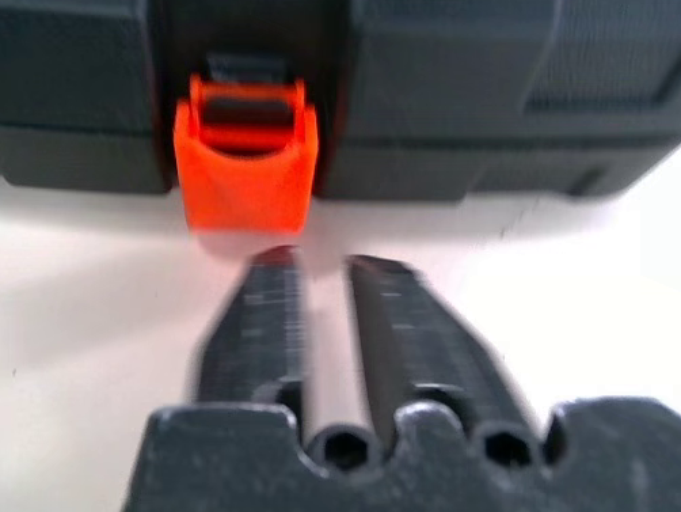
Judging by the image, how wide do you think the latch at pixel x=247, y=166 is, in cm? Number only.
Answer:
2.7
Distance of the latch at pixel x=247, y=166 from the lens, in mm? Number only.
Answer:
100
